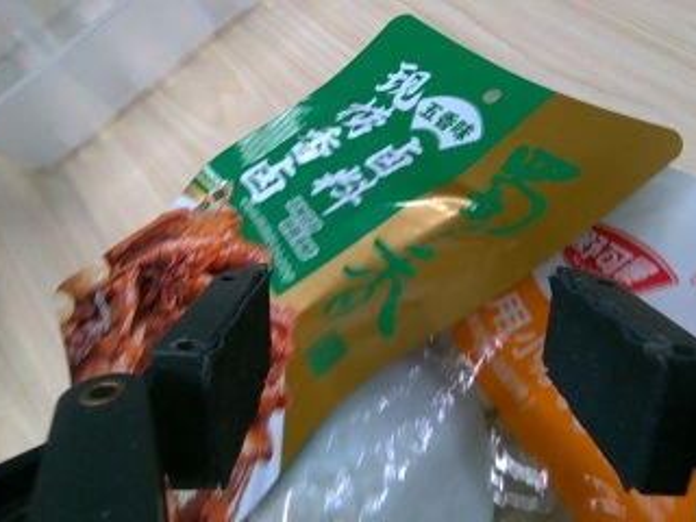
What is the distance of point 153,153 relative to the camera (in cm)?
26.3

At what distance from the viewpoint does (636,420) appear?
71 mm

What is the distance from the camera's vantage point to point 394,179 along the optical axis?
0.626 feet

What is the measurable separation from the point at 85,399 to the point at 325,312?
0.104m

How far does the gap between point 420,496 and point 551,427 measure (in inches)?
1.61

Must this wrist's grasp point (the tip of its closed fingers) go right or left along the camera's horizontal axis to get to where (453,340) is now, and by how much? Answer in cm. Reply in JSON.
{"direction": "right", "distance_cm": 2.3}

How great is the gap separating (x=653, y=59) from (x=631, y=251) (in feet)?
0.369

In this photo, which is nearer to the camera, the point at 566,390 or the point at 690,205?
the point at 566,390

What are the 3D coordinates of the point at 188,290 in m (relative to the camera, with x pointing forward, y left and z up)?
(0.198, 0.066, -0.012)

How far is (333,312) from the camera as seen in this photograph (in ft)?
0.539

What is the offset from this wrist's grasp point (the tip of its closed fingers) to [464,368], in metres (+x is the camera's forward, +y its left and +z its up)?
(0.041, -0.026, -0.029)

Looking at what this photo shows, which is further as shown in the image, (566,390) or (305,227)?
(305,227)

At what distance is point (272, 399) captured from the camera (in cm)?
15.4

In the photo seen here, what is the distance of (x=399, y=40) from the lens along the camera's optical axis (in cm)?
23.9

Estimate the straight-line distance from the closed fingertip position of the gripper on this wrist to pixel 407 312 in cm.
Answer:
5.0

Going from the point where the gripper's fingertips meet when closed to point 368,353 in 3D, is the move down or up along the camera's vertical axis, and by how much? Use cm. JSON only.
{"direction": "down", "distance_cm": 2.4}

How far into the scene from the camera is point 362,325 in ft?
0.524

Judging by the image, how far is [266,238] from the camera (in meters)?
0.198

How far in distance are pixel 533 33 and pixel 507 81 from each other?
53 millimetres

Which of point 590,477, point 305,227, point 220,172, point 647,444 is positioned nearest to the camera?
point 647,444

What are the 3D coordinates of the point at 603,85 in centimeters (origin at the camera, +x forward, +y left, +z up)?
(20.9, -11.5, 7.9)

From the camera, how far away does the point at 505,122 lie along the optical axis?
18.7cm

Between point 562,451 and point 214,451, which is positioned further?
point 562,451

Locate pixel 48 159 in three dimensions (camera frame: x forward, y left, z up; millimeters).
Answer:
(269, 168, 57)

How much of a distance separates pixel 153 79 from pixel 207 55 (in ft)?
0.113

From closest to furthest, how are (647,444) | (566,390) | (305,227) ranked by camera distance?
(647,444), (566,390), (305,227)

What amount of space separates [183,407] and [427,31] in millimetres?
223
